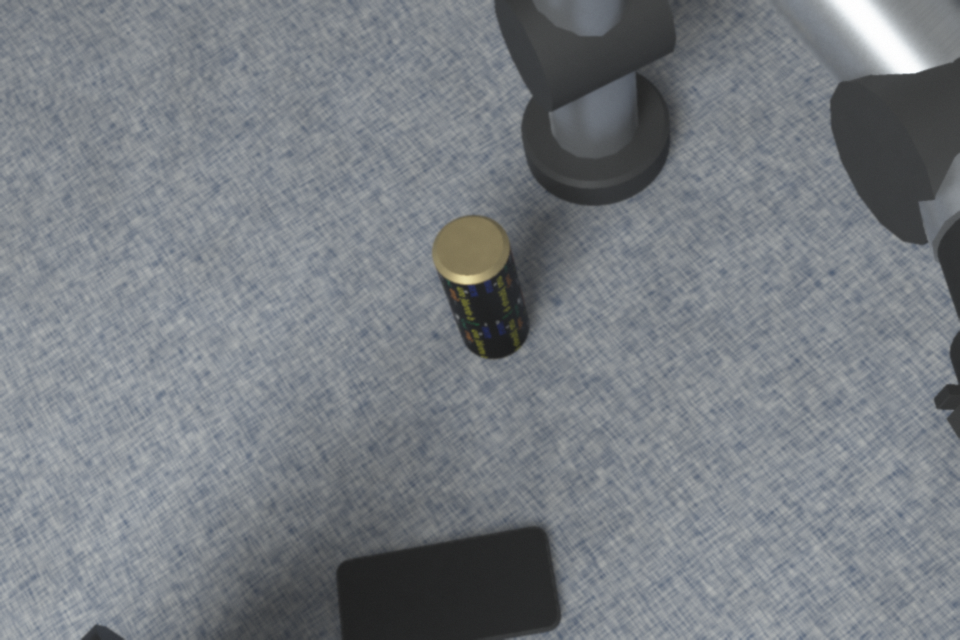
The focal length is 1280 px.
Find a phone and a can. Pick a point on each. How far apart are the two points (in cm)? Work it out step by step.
Phone: at (452, 590), depth ≈ 88.4 cm
Can: at (482, 285), depth ≈ 85.1 cm
Offset in the image plane ≈ 21.2 cm
Depth offset = 88.4 - 85.1 = 3.3 cm
Total distance = √(offset in the image plane² + depth offset²) = √(21.2² + 3.3²) = 21.5 cm
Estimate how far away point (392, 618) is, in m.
0.88
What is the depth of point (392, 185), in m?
1.04
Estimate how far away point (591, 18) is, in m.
0.84
